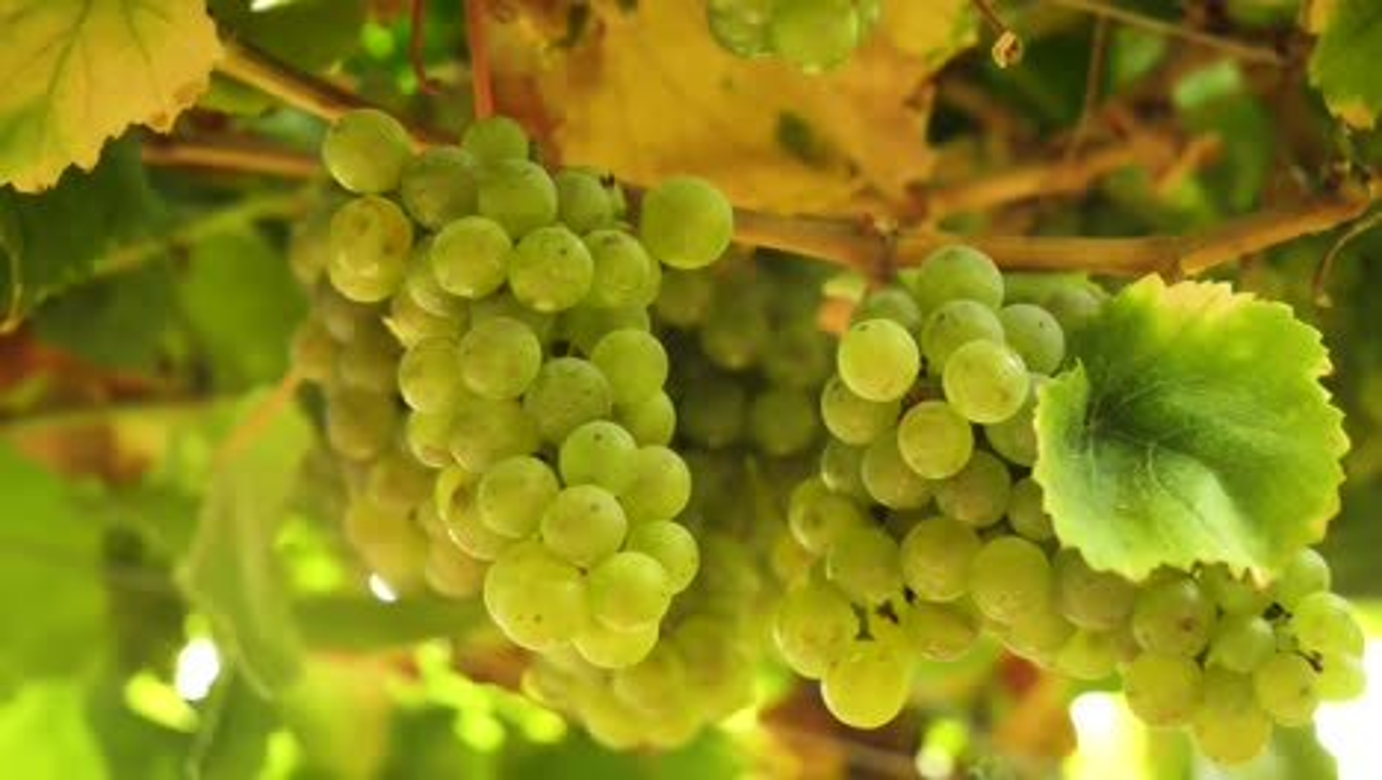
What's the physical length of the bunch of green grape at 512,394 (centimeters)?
Roughly 11.1 centimeters at its longest.
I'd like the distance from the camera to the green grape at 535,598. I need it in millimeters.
499 millimeters.
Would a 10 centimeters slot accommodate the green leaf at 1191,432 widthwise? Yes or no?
yes
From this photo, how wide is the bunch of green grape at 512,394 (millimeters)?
The bunch of green grape at 512,394: about 74 millimeters.
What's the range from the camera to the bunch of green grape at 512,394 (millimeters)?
520 millimeters or so.
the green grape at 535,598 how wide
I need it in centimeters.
Somewhere near 1.5 centimeters.
